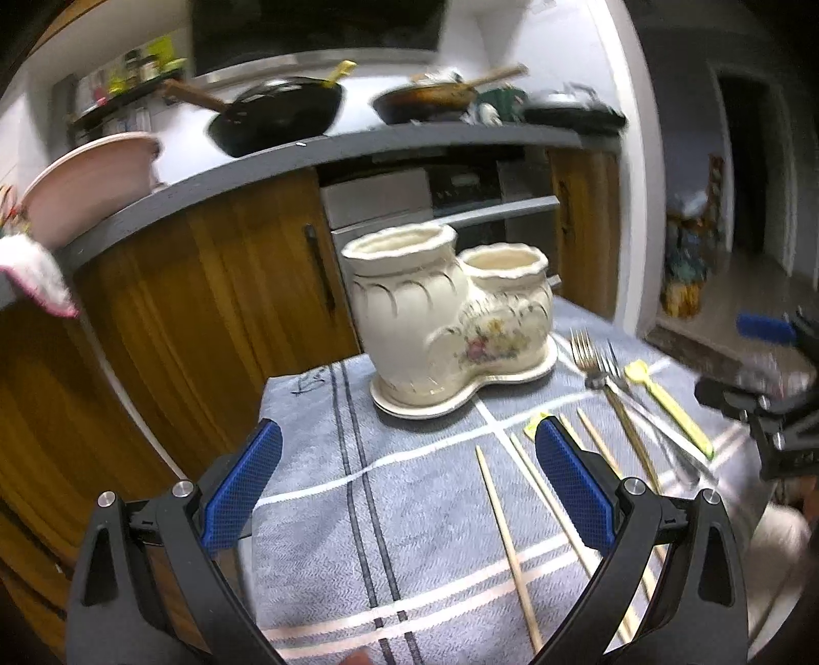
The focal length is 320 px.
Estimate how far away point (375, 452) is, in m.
0.248
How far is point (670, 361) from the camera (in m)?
0.255
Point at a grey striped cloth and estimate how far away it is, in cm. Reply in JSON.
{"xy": [410, 511], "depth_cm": 19.6}
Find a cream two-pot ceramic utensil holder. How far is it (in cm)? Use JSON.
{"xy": [451, 317], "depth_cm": 22.2}
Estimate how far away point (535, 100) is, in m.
0.691
